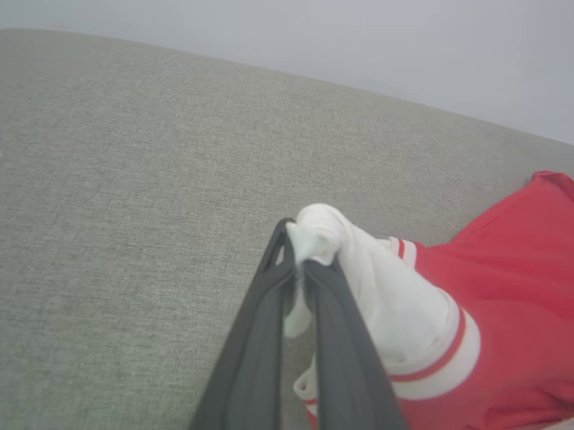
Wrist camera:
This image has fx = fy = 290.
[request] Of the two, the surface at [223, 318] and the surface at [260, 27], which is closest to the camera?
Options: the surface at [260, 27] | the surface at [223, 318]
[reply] the surface at [223, 318]
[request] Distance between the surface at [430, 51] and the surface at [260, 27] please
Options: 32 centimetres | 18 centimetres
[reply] 32 centimetres
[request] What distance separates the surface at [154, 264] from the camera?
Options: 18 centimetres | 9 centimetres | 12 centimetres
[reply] 18 centimetres
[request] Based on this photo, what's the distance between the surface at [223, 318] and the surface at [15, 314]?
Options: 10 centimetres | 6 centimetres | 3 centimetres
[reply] 10 centimetres
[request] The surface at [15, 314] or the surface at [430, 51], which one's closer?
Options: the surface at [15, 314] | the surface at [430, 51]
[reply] the surface at [15, 314]
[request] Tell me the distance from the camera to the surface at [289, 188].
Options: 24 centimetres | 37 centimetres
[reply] 24 centimetres
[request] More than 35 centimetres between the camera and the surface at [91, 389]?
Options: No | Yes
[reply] No
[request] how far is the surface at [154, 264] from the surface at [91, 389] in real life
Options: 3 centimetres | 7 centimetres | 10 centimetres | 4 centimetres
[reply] 7 centimetres
